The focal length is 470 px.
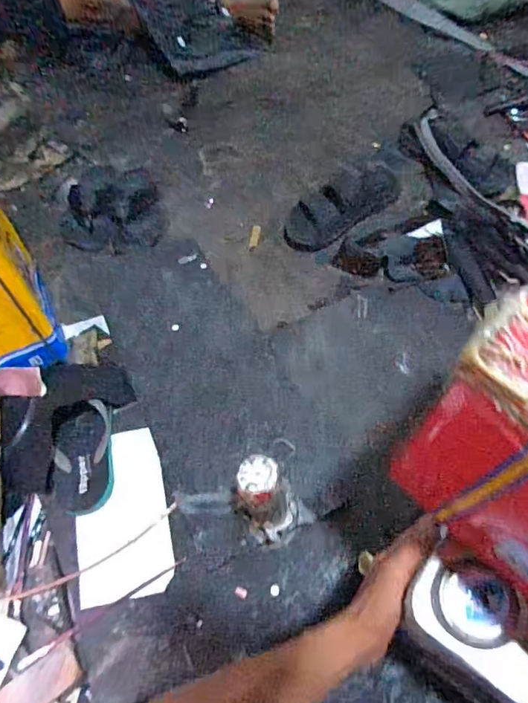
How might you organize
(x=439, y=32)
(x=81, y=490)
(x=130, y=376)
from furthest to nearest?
(x=439, y=32)
(x=130, y=376)
(x=81, y=490)

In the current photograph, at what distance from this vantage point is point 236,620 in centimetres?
58.3

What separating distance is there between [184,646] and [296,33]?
1534 millimetres

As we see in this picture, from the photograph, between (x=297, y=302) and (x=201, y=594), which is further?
(x=297, y=302)

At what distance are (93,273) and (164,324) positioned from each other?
8.10 inches

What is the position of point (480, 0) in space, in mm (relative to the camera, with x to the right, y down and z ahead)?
(624, -1003, 1410)

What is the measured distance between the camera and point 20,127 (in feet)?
3.987

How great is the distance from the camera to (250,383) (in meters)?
0.763

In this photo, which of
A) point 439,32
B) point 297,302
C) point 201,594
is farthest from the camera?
point 439,32

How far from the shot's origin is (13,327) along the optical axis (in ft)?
2.486

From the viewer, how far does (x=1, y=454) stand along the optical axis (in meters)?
0.701

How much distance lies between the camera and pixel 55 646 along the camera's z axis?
0.576 metres

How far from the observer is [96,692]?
54.7cm

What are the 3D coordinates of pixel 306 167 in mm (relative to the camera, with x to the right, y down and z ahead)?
(92, -388, 1032)

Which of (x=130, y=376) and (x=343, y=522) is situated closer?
(x=343, y=522)

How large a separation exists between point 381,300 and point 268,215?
0.312 metres

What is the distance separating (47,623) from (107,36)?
4.470 feet

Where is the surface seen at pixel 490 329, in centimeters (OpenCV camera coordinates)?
(10.6, -1.0, 21.5)

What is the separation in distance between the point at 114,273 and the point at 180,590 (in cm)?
60.0

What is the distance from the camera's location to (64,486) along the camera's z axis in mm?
675

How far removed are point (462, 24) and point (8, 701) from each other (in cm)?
188.1

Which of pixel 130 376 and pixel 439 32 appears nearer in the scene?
pixel 130 376

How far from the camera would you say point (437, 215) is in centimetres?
95.3
